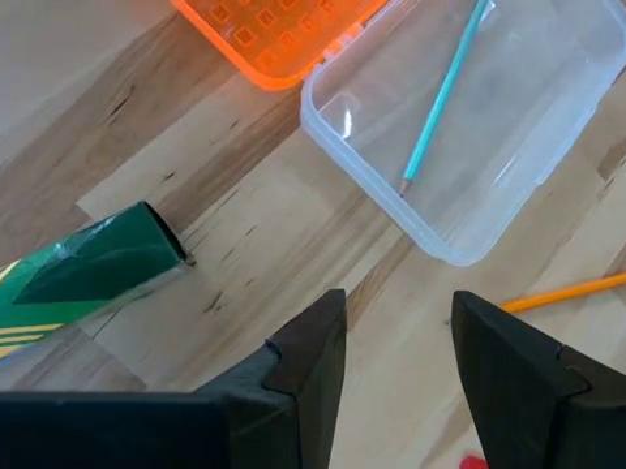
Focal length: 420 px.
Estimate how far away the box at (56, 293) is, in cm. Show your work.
Actual size ≈ 2.6 cm
Endpoints: (37, 251), (70, 322)
Size in pixels = √((70 − 37)² + (322 − 251)²) = 78 px
Depth = focal length × actual size / size in pixels = 420 × 2.6 / 78 = 14.0 cm
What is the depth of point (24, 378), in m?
0.193
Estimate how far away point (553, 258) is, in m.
0.296
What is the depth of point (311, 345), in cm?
7.3
